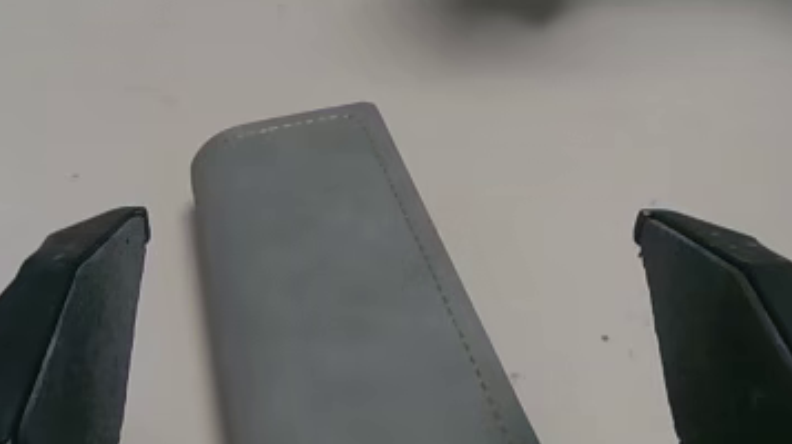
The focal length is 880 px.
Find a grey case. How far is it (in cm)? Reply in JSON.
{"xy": [382, 438], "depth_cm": 16.2}
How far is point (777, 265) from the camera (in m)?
0.10
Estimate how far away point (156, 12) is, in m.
0.37
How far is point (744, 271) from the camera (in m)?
0.10
